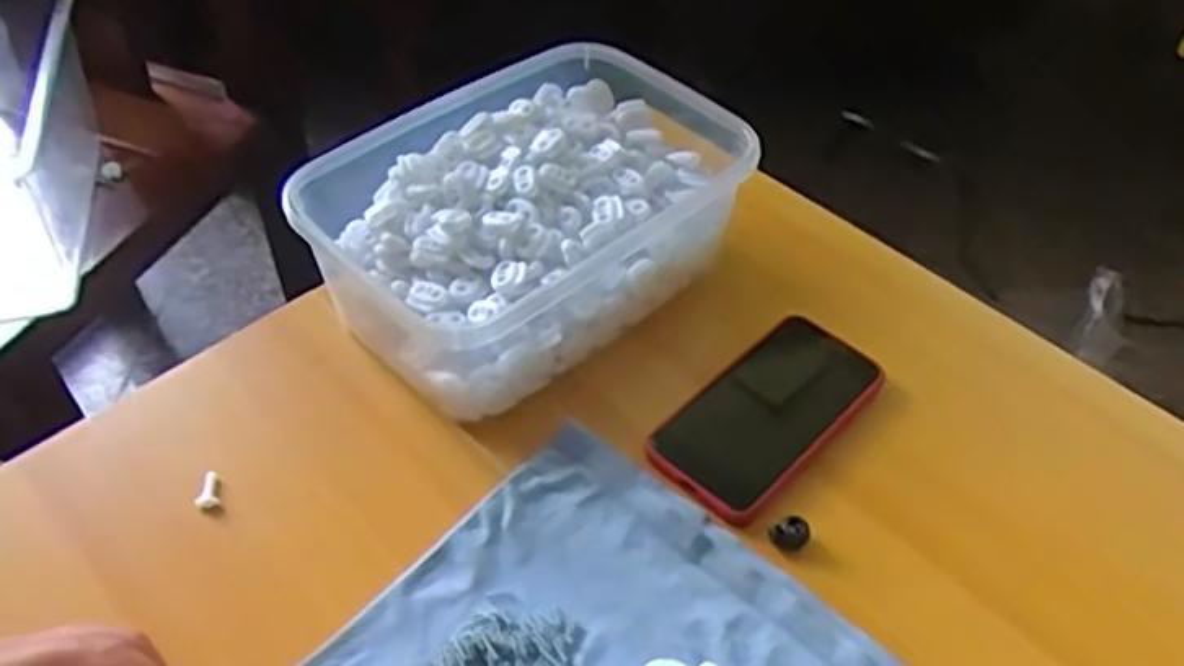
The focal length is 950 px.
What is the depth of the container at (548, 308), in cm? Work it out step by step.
Opposite edges: (344, 327), (734, 114)
Real span: about 26.6 cm
Span in the image = sqrt((734 - 344)^2 + (327 - 114)^2) = 444 px
Distance from the camera = focal length * real span / span in the image = 950 * 26.6 / 444 = 56.9 cm
